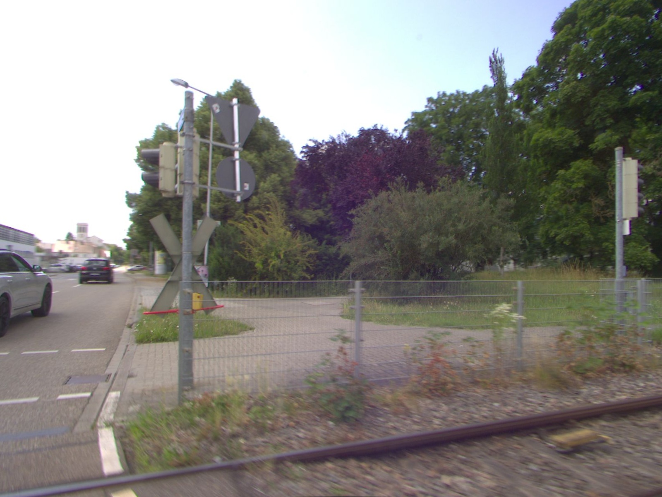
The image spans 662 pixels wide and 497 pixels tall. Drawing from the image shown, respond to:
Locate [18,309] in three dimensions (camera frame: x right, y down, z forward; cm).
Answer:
(-679, 128, 899)

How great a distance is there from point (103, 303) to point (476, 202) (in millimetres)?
12777

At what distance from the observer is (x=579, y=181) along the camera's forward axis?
19.3 meters

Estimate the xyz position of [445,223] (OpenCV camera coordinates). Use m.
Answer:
(3.73, -0.78, 13.07)

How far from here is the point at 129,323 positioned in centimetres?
1011

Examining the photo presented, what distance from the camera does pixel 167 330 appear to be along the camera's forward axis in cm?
850

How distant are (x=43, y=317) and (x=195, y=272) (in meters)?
7.79

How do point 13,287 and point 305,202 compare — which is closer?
point 13,287

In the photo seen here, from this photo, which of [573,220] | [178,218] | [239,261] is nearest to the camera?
[239,261]

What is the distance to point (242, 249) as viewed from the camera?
691 inches

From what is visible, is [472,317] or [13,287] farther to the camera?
[472,317]

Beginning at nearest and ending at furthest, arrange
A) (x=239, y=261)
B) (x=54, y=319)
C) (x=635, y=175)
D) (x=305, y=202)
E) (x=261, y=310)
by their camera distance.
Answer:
(x=635, y=175) → (x=54, y=319) → (x=261, y=310) → (x=239, y=261) → (x=305, y=202)

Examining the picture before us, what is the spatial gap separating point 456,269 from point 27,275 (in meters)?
11.6

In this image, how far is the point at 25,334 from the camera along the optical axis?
8.42 m

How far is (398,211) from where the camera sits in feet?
43.1

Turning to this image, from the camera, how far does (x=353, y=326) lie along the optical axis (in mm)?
9719

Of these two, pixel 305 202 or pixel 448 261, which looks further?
pixel 305 202

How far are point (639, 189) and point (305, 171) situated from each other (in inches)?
749

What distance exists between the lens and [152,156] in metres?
4.93

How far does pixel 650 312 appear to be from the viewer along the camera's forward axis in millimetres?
6782

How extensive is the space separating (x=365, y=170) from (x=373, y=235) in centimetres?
656

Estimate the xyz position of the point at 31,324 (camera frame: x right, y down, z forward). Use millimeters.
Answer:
(-6919, 1676, 9529)

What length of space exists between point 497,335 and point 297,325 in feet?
14.9
